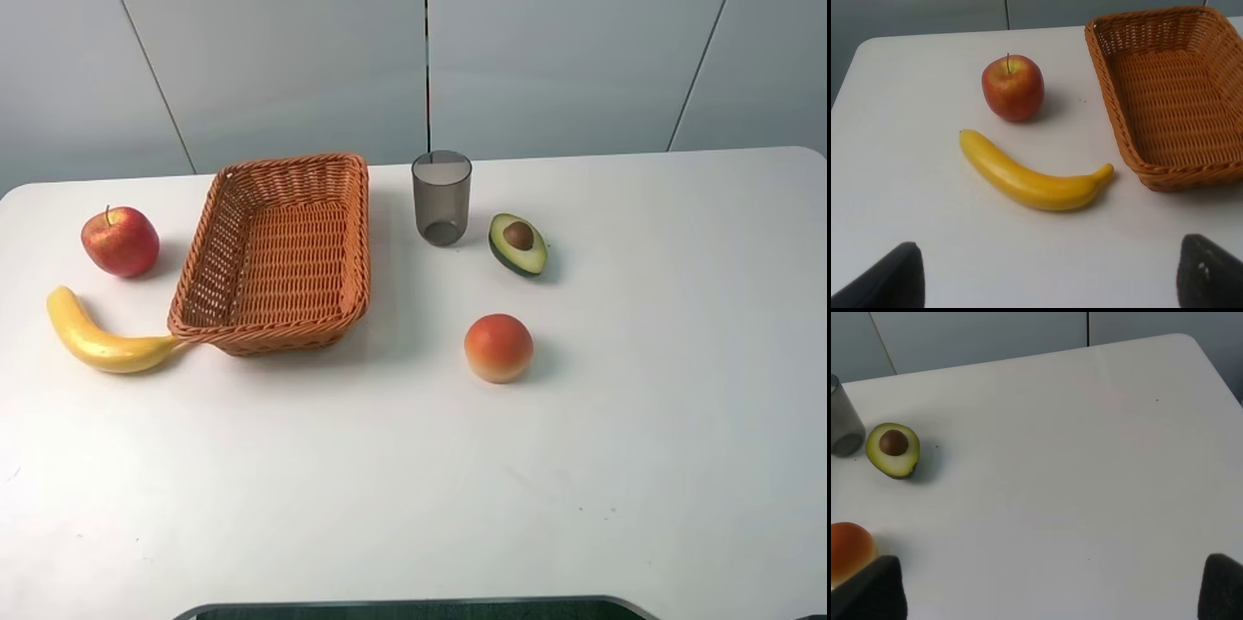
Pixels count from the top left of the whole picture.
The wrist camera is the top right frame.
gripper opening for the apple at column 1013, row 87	7.7cm
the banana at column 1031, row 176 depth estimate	42.3cm
